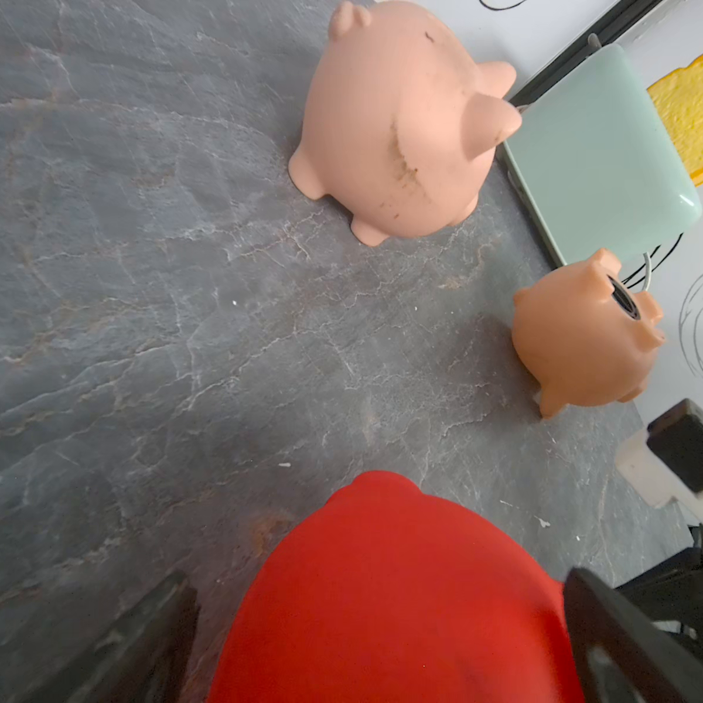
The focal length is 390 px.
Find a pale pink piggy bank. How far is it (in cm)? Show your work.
Location: (409, 118)
Opposite edges: (312, 80), (485, 176)
Size in the image = √((485 − 312)² + (176 − 80)²) = 198 px
True size ≈ 10.5 cm
Depth = focal length × true size ÷ size in the image = 390 × 10.5 ÷ 198 = 20.7 cm
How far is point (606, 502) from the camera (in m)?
0.399
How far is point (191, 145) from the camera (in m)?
0.193
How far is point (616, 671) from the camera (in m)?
0.075
